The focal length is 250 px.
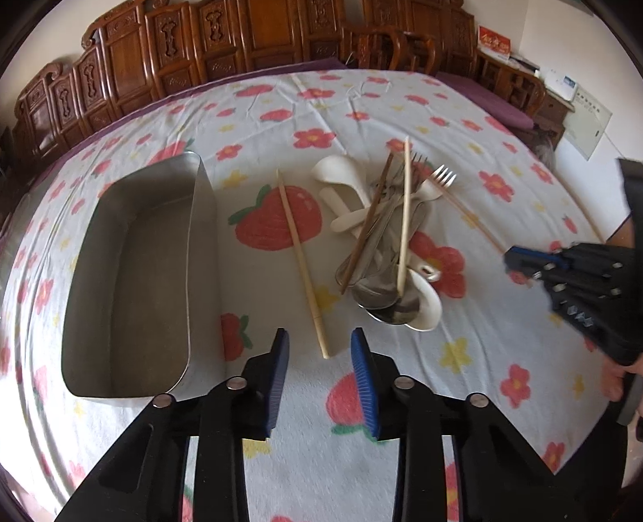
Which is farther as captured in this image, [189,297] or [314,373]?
[314,373]

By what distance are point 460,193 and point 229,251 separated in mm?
245

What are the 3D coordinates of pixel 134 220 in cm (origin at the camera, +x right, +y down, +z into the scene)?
(-20.9, -4.9, 22.4)

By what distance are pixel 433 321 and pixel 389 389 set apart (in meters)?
0.086

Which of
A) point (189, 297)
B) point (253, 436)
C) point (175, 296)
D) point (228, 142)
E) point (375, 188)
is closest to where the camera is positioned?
point (253, 436)

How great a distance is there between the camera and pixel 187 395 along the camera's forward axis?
0.350 feet

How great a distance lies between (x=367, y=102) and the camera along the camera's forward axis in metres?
0.368

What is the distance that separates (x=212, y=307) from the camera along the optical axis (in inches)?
6.14

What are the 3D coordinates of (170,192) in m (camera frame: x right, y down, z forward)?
(-0.159, -0.074, 0.226)

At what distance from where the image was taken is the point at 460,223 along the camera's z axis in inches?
8.62

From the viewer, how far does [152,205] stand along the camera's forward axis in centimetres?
22.9

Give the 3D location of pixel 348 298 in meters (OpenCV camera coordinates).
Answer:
(0.019, 0.027, 0.179)

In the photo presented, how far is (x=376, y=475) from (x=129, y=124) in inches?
29.98

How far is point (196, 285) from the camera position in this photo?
13.6cm

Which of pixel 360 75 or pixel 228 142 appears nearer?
pixel 228 142

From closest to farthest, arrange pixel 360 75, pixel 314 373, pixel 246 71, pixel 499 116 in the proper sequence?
pixel 314 373 < pixel 360 75 < pixel 499 116 < pixel 246 71

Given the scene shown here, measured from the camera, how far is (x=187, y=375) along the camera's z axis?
100 mm

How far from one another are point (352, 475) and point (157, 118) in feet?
2.144

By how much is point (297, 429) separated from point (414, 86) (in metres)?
0.643

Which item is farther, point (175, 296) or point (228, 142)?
point (228, 142)

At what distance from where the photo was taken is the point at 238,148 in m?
0.289

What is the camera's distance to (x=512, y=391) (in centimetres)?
13.3

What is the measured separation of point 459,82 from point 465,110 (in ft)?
2.474
